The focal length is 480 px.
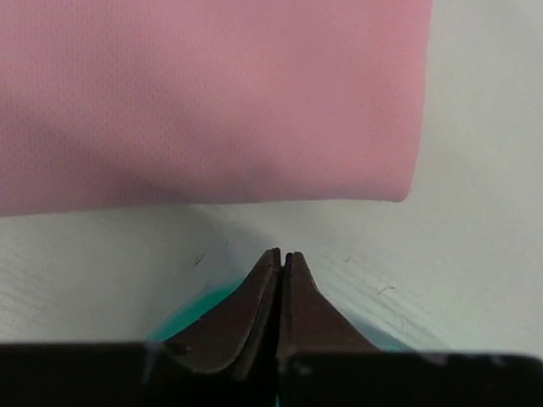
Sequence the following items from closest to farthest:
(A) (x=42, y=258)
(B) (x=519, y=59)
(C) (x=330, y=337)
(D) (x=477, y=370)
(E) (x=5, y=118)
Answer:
(D) (x=477, y=370)
(C) (x=330, y=337)
(E) (x=5, y=118)
(A) (x=42, y=258)
(B) (x=519, y=59)

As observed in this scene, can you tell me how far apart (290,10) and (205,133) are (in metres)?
0.045

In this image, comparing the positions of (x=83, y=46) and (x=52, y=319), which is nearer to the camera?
(x=83, y=46)

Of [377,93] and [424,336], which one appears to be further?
[424,336]

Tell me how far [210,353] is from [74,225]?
0.100 metres

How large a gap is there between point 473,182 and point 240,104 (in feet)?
0.398

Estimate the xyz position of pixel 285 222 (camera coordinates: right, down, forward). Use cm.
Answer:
(0.6, 0.7, 17.9)

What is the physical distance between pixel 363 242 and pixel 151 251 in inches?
3.26

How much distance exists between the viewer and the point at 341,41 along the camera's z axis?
0.485 ft

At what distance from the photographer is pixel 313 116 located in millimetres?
148

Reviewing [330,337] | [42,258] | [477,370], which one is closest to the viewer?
[477,370]

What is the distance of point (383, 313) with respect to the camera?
199 millimetres

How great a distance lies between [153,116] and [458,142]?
0.133 metres

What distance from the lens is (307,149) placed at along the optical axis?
0.150m

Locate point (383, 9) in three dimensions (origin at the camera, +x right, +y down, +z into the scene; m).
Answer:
(0.036, -0.063, 0.150)

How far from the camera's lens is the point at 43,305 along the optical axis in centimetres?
15.6

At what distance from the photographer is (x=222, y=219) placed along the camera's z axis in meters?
0.171

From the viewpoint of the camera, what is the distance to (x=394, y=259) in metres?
0.197

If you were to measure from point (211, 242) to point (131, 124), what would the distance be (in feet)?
0.183

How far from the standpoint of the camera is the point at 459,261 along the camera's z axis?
20.9cm

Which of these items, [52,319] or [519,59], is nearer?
[52,319]

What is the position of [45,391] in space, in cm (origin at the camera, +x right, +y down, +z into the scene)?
(-1.5, 1.2, 3.2)

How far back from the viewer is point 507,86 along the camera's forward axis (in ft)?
0.676
